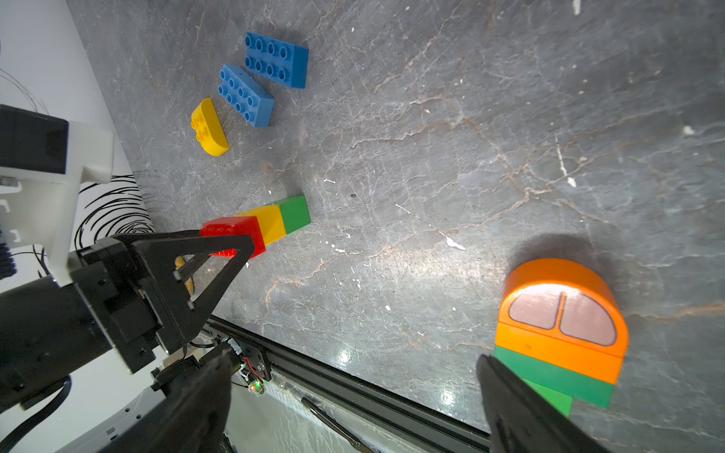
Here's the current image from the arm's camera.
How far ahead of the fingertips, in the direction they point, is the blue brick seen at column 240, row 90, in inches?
9.3 in
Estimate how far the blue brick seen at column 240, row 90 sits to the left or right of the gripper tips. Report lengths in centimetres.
12.4 cm to the left
